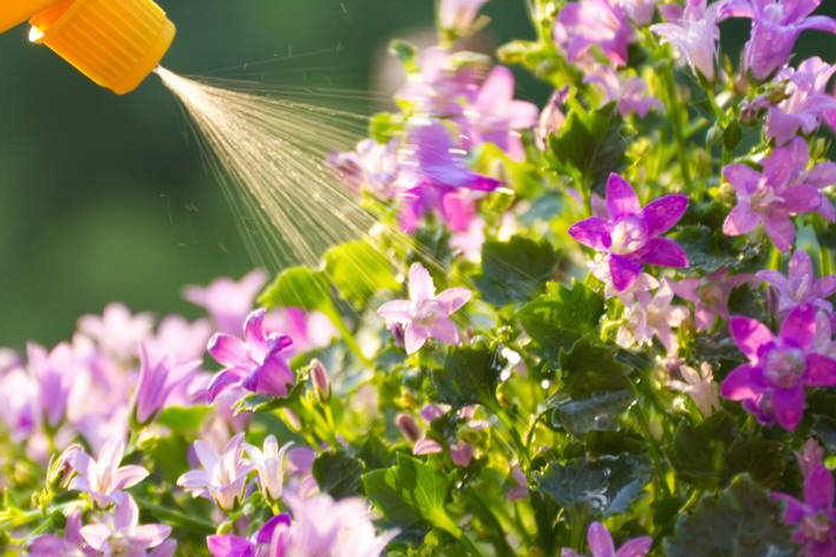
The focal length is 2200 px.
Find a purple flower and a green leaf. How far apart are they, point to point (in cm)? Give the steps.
Purple flower: at (632, 232), depth ≈ 41.5 cm
Green leaf: at (596, 483), depth ≈ 40.9 cm
Offset in the image plane ≈ 4.7 cm
Depth offset = 41.5 - 40.9 = 0.6 cm
Total distance = √(offset in the image plane² + depth offset²) = √(4.7² + 0.6²) = 4.7 cm
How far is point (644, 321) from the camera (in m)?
0.422
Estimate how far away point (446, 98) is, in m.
0.494
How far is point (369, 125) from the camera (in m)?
0.505
